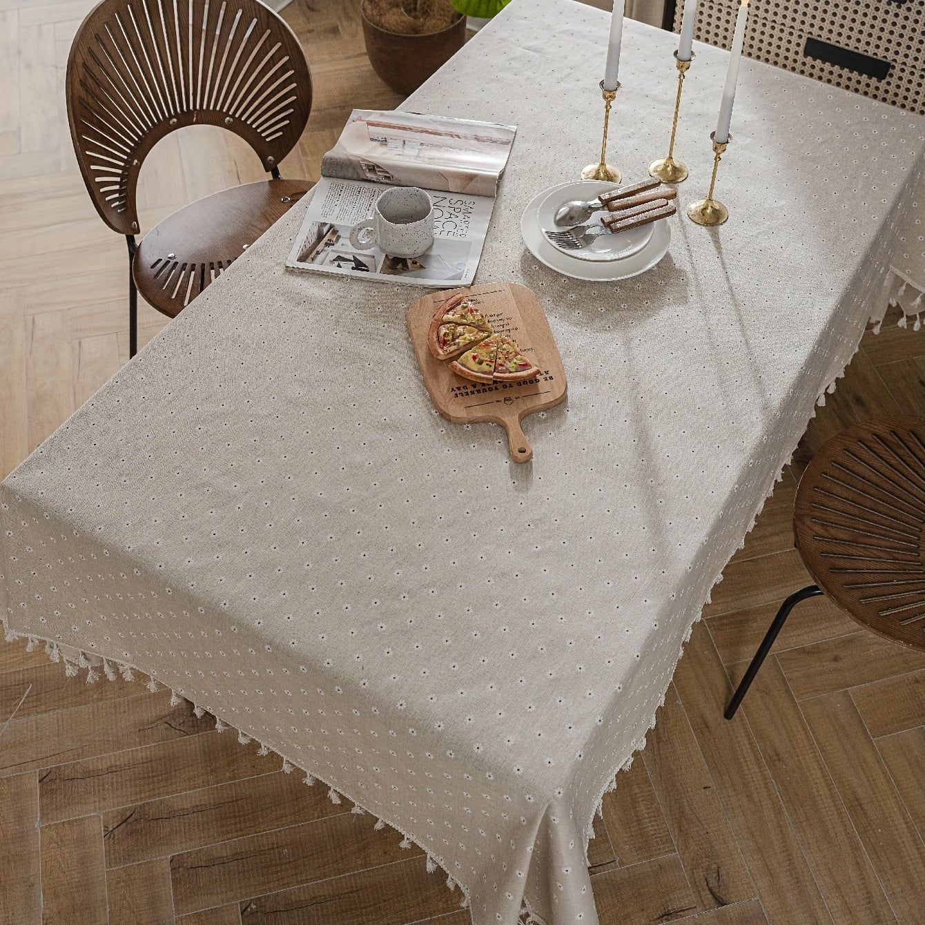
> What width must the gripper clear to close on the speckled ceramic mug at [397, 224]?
0.10 metres
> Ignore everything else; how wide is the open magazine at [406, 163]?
0.30 metres
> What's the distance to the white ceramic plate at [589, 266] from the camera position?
2.26 metres
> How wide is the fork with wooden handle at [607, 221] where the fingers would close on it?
0.02 metres
